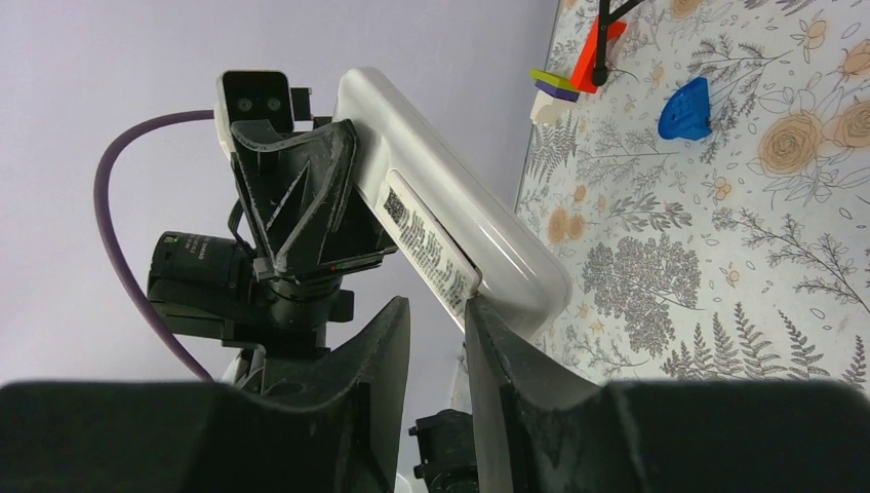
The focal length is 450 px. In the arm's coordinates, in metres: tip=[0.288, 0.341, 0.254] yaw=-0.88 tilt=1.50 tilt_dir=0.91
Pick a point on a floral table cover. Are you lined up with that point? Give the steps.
Floral table cover: at (705, 233)
Where the gripper would land if lowered vertically: (455, 307)
Offset right in the picture ≈ -0.091 m (measured in the arm's xy plane; from this camera angle, the point appears right of the landing spot)
Offset up in the picture ≈ 0.114 m
Picture right, in the arm's axes = (cos(yaw), sin(yaw)) = (cos(-0.88), sin(-0.88)) = (0.637, -0.771)
Picture up, in the arm's axes = (-sin(yaw), cos(yaw)) = (0.771, 0.637)
Move = offset right · picture right + offset up · picture up = -0.091 · (0.637, -0.771) + 0.114 · (0.771, 0.637) = (0.030, 0.143) m
New position = tip + move = (0.288, 0.341) + (0.030, 0.143) = (0.318, 0.484) m
Distance to move = √(0.030² + 0.143²) = 0.146 m
Lined up (within 0.02 m)? 0.146 ≥ 0.02, so no
